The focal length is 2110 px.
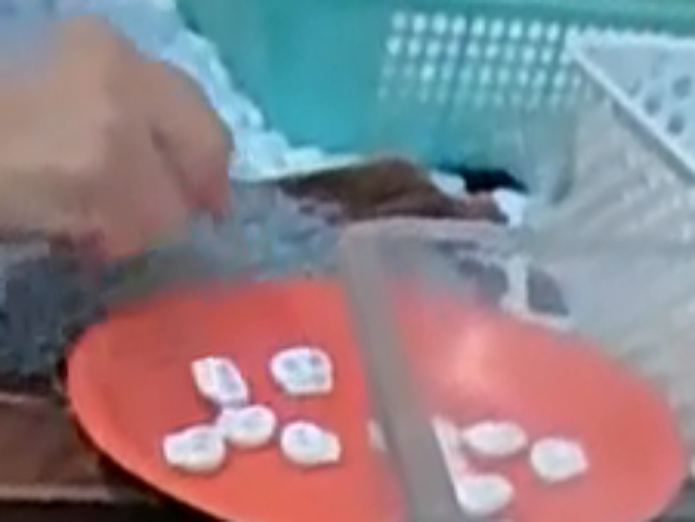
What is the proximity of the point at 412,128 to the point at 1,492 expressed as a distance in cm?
43.0

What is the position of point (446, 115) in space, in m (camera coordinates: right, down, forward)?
(0.048, -0.071, 1.028)

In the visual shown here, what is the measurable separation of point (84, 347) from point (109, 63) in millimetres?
102

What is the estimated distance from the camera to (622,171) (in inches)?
33.60

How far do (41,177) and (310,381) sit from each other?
0.132 meters

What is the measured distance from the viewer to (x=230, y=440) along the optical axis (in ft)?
2.262

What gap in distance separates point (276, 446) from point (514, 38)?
1.156 feet

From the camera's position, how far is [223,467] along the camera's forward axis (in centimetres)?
68.2

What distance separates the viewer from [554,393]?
0.750 metres

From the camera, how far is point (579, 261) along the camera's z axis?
2.862 ft

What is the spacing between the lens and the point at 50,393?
0.696 m

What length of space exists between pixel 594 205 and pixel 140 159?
251 millimetres

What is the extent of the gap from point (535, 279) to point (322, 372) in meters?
0.143

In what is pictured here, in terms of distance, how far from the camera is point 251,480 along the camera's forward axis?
69.0cm

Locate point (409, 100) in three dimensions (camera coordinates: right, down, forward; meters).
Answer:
(0.030, -0.077, 1.014)

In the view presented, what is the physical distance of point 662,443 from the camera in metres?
0.760

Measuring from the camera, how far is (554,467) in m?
0.704

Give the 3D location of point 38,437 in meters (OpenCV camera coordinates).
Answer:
(-0.096, 0.055, 0.671)
